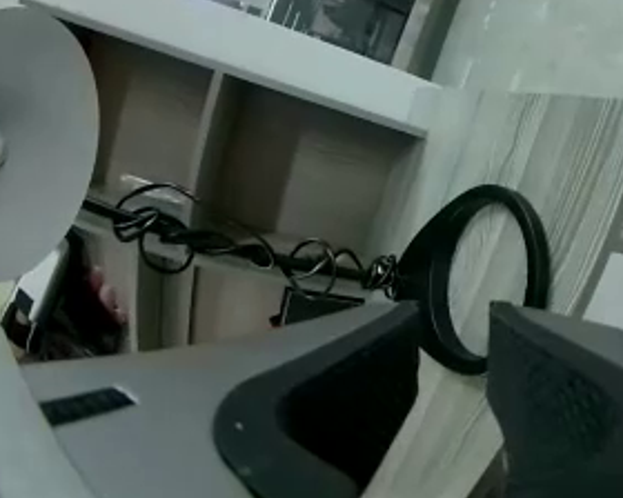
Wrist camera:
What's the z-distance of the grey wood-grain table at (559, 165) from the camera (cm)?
16
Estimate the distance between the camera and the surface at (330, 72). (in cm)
52
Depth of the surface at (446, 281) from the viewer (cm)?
29
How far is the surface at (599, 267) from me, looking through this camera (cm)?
14
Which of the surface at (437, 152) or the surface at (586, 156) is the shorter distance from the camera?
surface at (586, 156)
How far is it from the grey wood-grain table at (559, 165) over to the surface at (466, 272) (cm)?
13
